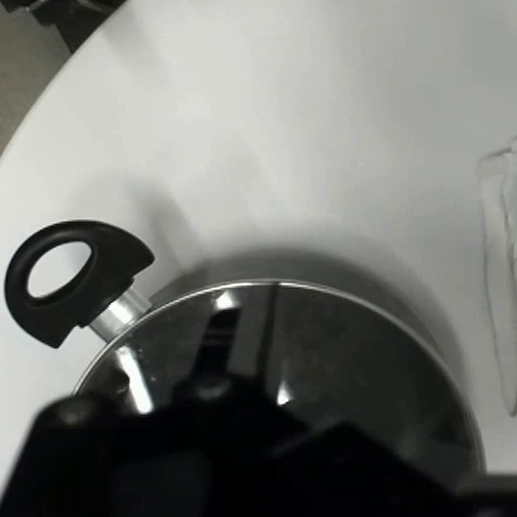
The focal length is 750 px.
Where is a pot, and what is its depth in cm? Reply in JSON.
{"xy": [330, 340], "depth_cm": 48.6}
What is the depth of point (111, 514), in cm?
9.0
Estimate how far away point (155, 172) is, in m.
0.517
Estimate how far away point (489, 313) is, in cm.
53.1
